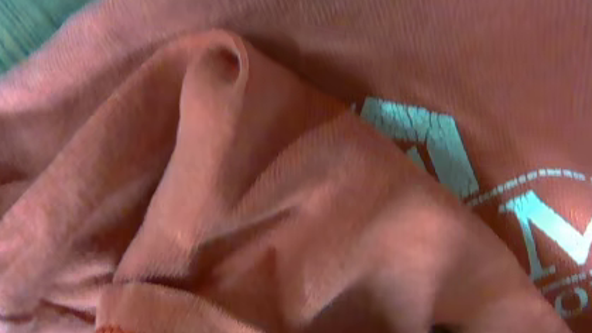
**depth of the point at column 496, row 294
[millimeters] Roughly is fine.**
88

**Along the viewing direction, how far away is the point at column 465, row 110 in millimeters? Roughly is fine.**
91

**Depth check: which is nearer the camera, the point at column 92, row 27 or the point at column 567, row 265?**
point at column 92, row 27

